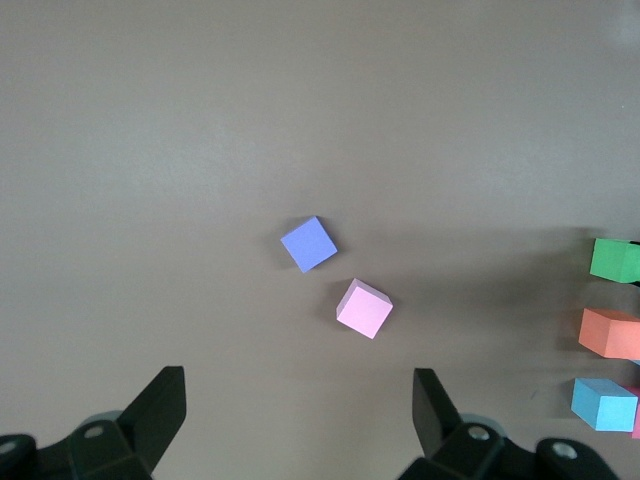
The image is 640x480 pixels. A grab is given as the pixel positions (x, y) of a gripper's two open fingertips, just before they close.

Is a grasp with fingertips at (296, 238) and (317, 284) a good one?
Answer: No

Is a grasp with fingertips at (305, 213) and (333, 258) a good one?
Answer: Yes

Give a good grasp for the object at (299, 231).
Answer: [[287, 256], [331, 228]]

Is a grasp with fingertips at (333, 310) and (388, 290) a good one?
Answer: Yes

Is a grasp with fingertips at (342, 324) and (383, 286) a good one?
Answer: Yes

